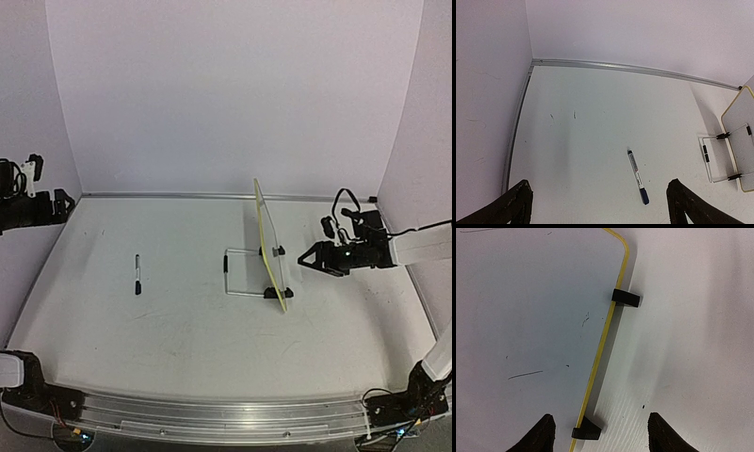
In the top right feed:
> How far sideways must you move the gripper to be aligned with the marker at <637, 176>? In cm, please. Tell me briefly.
Approximately 8.7 centimeters to the right.
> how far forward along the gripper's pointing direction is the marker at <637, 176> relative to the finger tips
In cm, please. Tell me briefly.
About 19.0 centimeters, forward only.
